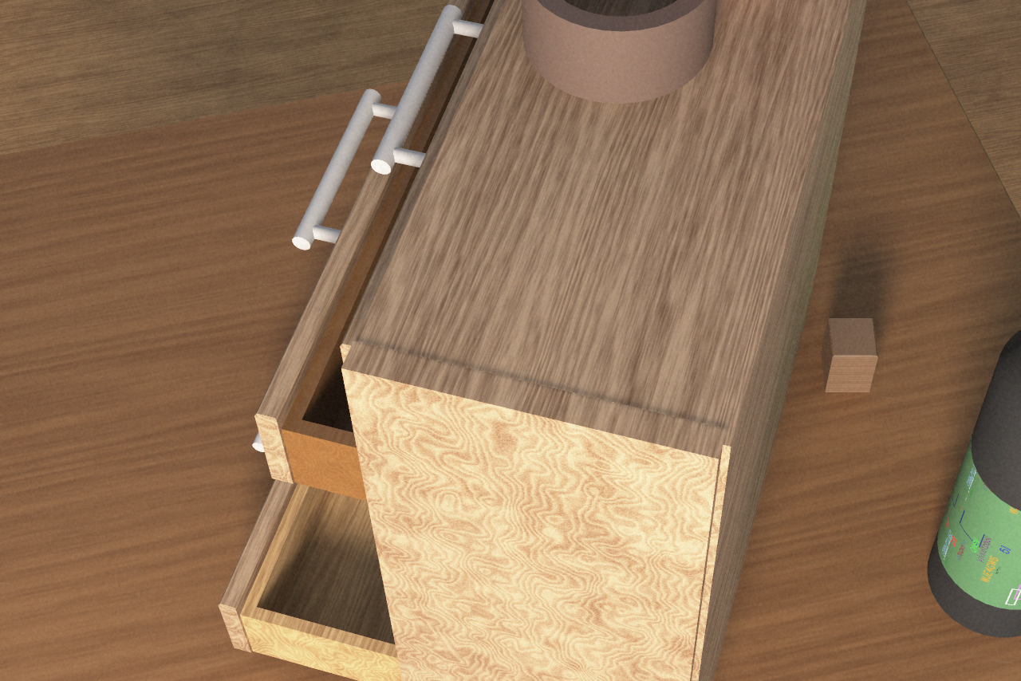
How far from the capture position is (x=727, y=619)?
3.591 feet

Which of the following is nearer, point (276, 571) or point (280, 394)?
point (280, 394)

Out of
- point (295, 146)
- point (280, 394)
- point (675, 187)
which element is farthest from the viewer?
point (295, 146)

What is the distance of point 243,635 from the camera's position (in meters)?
1.080

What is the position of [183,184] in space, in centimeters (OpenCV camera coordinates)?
(-26.2, -12.5, 136.0)

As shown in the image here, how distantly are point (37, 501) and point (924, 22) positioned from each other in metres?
1.710

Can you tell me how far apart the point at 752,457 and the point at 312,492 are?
33.1 cm

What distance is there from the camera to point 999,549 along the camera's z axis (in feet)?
3.366

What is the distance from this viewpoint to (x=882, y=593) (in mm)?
1129

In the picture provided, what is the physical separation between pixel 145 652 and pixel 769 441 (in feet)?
1.422

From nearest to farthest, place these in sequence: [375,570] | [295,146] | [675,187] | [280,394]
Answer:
[675,187] < [280,394] < [375,570] < [295,146]

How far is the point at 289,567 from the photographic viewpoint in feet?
3.648

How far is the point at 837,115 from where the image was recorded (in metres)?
0.987

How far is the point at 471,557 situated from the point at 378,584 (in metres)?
0.293

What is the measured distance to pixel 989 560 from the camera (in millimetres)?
1041

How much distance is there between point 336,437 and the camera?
33.34 inches

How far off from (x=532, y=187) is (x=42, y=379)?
587 mm

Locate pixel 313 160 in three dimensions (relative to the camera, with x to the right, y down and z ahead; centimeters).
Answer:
(-15.9, -14.5, 137.0)

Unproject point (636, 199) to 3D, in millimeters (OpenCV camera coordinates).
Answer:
(58, -65, 789)

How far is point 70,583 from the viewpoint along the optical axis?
1152 millimetres

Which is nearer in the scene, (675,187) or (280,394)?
(675,187)

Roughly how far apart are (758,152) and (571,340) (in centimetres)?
14.1
